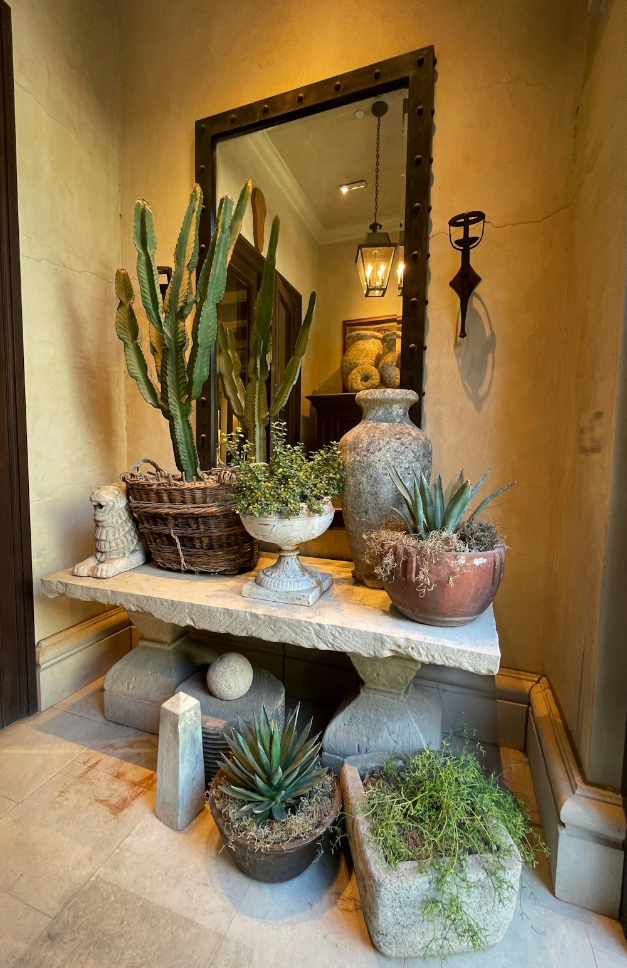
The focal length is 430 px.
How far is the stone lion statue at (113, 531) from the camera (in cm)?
136.7
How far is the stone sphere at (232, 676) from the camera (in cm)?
128.0
